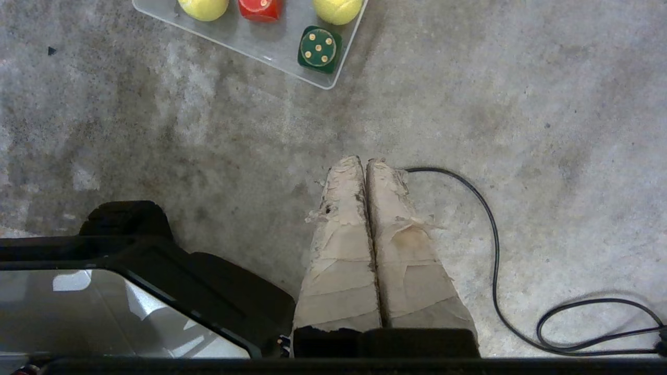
### Would point (117, 345) be more than 70 cm from the camera in this shot? (Y/N)
N

### Point (628, 235) is how far from the camera (centimetres)? Round it.
53

### distance from camera to point (423, 68) (centimetres)? Round it.
47

### From this vantage point, how far off is point (151, 22) (centimetres)? Round it.
47

